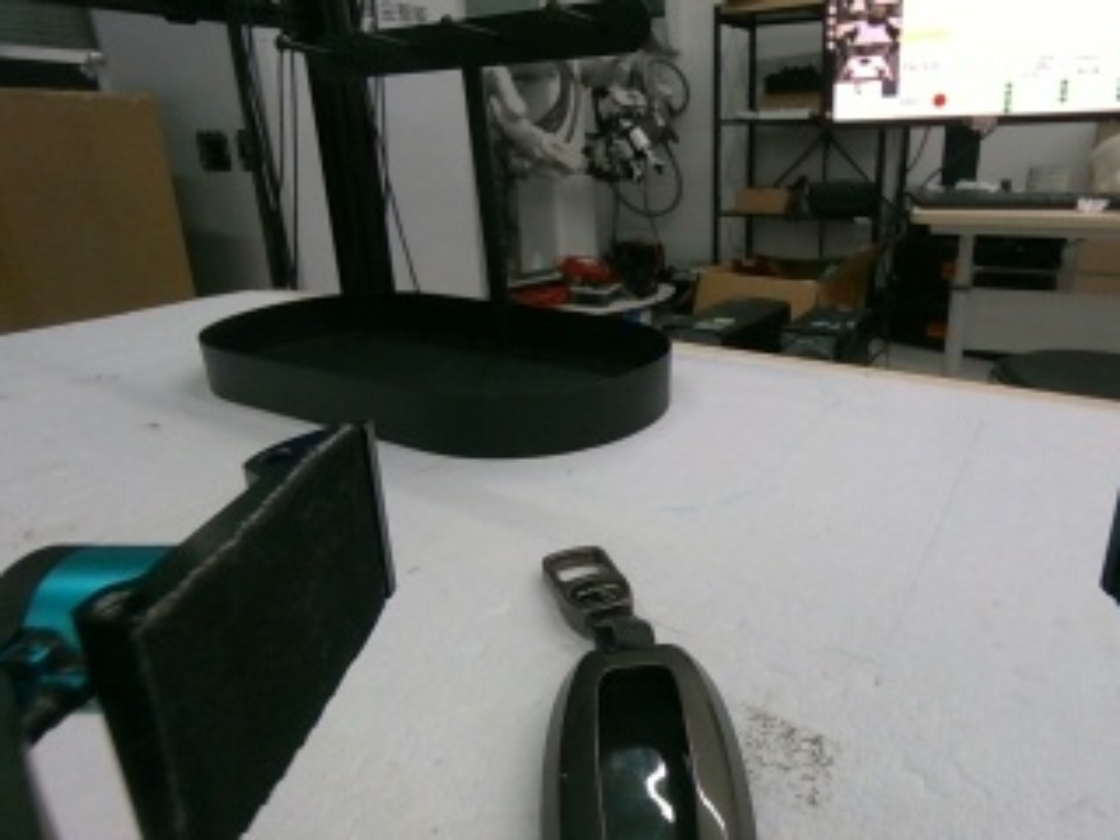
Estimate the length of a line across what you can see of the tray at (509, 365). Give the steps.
Real size ≈ 25.6 cm
Edge pixels: (199, 344), (665, 402)
Size in pixels = √((665 - 199)² + (402 - 344)²) = 470 px
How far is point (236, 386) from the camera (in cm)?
40.5
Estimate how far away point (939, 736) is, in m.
0.181
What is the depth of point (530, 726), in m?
0.186
